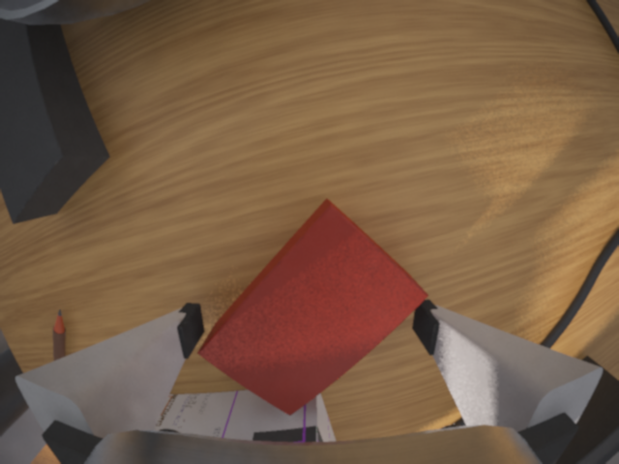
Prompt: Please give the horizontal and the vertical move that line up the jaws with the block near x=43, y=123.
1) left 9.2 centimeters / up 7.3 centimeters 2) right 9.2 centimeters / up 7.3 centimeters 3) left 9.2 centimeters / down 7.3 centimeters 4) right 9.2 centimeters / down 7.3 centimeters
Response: 1

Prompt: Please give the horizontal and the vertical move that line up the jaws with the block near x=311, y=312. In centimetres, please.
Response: Right 0.1 centimeters / up 0.9 centimeters.

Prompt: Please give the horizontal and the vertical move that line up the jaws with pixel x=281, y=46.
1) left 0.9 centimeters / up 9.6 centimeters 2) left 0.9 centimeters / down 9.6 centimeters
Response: 1

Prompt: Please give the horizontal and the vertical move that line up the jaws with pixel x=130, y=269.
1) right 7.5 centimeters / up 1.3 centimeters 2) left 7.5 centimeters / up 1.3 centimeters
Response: 2

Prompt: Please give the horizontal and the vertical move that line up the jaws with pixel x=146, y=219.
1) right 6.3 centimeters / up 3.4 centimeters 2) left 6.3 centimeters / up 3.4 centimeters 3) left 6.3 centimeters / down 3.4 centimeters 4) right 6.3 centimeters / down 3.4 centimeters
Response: 2

